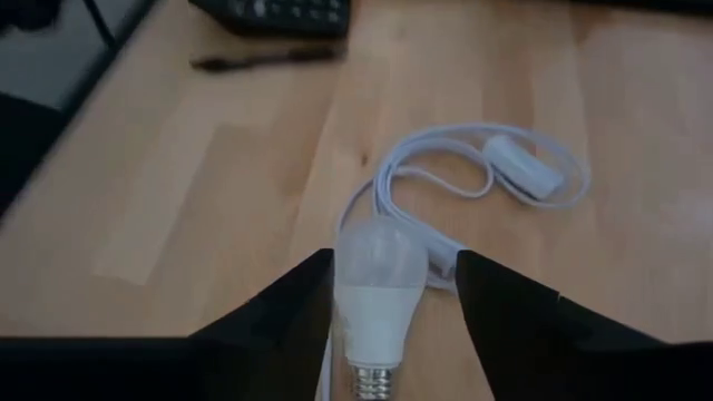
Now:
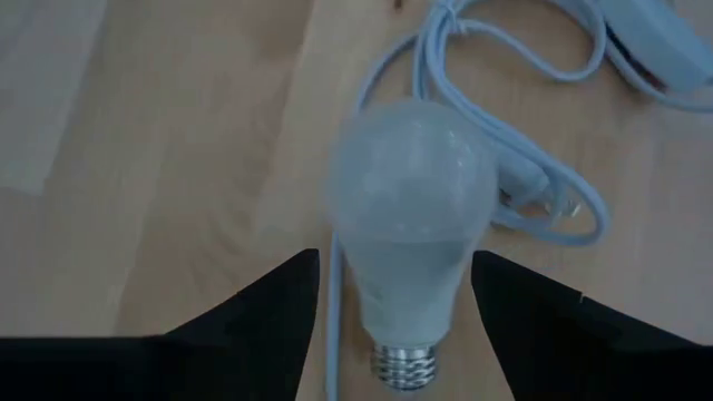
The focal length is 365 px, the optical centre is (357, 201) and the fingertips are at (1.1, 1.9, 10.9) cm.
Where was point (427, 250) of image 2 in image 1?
[388, 298]
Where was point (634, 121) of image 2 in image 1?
[522, 218]
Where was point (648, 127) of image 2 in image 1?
[533, 221]
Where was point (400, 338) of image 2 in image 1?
[369, 359]
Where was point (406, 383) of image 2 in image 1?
[371, 396]
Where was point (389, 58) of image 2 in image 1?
[357, 193]
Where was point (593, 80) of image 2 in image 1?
[490, 196]
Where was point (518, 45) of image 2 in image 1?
[438, 179]
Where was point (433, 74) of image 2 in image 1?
[382, 200]
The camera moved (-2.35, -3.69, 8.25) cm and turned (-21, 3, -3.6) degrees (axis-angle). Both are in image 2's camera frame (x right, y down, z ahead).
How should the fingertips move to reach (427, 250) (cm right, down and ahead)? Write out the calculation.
In image 1: (388, 298)
Lens distortion: small
Corrected for the turn = (388, 298) rotated by (21, -3, 3.6) degrees = (366, 163)
Shift in y = 163 - 250 = -87 px
Pixels from centre = 163 - 201 = -38 px
Depth = (focal length * move down - pixels from centre * move ahead) / shift = (365 * (-3.69) - (-38) * 8.25) / (-87) = (-1346.85 - (-313.5)) / (-87) = -1033.35 / (-87) = 11.9 cm
Right of the camera = (x - centre x) * depth / focal length = (427 - 357) * 11.9 / 365 = 2.3 cm
Down from the camera = (y - centre y) * depth / focal length = (250 - 201) * 11.9 / 365 = 1.6 cm
Offset = (right, down, depth) - fingertips = (2.3, 1.6, 11.9) - (1.1, 1.9, 10.9) = (1.2, -0.3, 1.0) cm
Is that point where the fingertips would close? maybe
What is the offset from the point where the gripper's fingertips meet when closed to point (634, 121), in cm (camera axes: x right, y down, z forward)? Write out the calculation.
In image 1: (522, 218)
Lens distortion: small
Corrected for the turn = (522, 218) rotated by (21, -3, 3.6) degrees = (509, 92)
Shift in x = 509 - 634 = -125 px
Pixels from centre = 509 - 357 = 152 px
Depth = (focal length * move right - pixels from centre * move ahead) / shift = (365 * (-2.35) - 152 * 8.25) / (-125) = (-857.75 - 1254) / (-125) = -2111.75 / (-125) = 16.9 cm
Right of the camera: about 13.0 cm
Down from the camera: about -3.7 cm
Offset = (right, down, depth) - fingertips = (13.0, -3.7, 16.9) - (1.1, 1.9, 10.9) = (11.9, -5.6, 6.0) cm
Is that point where the fingertips would close? no
